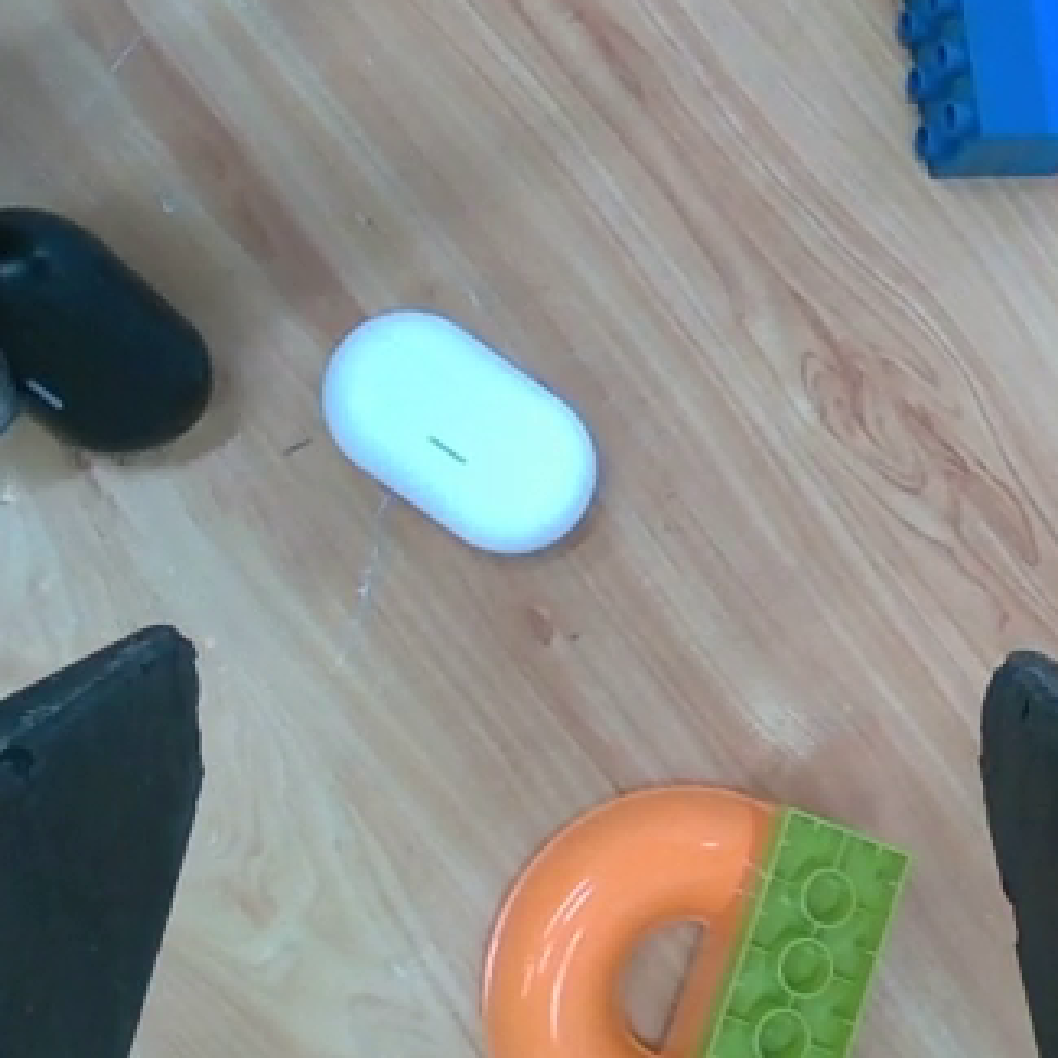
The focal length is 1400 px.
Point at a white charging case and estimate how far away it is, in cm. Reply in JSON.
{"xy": [450, 424], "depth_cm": 31.4}
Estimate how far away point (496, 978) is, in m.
0.32
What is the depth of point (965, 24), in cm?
34.9
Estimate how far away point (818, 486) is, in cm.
35.9
